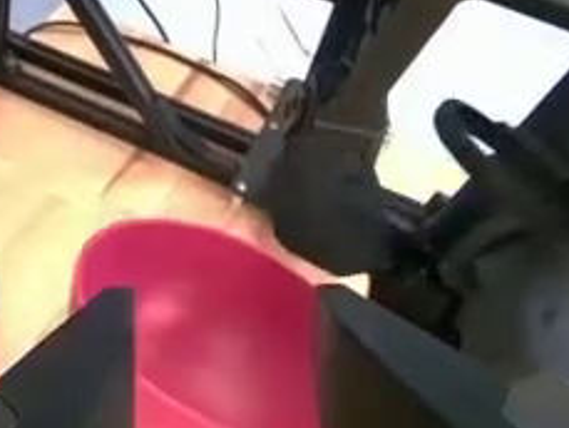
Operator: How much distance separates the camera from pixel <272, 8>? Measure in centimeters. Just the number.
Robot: 123.8
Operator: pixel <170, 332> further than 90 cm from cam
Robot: No.
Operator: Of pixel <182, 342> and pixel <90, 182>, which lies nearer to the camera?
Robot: pixel <182, 342>
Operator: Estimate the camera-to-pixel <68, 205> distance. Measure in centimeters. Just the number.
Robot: 76.9
